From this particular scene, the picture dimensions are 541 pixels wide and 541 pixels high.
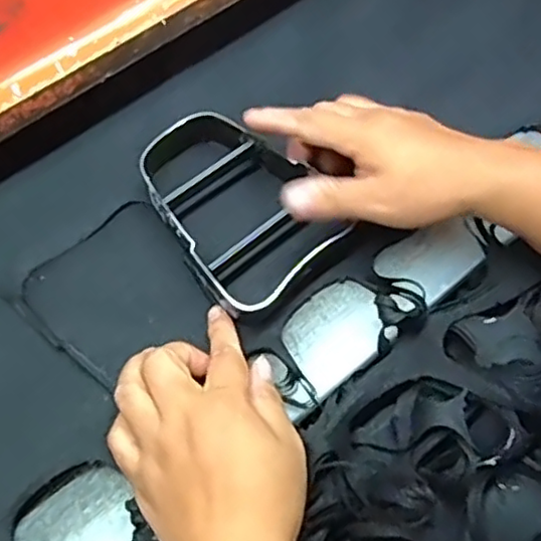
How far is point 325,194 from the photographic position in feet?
1.264

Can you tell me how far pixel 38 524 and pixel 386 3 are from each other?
0.492 metres

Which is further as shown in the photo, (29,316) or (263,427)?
(29,316)

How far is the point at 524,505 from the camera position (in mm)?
383

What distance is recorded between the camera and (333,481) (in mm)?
384

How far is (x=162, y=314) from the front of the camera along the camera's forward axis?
0.421 meters

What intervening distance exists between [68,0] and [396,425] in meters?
0.330

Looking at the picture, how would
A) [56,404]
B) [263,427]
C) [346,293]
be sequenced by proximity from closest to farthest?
[263,427] < [56,404] < [346,293]

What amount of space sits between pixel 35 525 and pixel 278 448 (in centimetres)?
14.9

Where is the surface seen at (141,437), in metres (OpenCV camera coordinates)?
(-0.071, 0.091, 0.361)

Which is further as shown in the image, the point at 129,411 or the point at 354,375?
the point at 354,375

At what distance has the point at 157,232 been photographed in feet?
1.464

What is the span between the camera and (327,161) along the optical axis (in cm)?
42.7

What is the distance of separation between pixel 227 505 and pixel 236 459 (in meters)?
0.022

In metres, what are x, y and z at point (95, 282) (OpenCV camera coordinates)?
(-0.117, 0.007, 0.431)

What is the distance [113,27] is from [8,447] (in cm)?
27.1

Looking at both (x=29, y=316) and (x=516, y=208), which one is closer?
(x=516, y=208)

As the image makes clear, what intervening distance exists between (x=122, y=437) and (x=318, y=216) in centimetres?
16.7

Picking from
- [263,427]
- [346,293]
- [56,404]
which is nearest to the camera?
[263,427]

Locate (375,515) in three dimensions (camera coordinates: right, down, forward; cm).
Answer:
(5.5, 12.9, 36.1)

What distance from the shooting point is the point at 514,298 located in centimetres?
41.5

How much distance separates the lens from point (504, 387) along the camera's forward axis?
1.246 ft

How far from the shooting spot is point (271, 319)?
42.5 centimetres
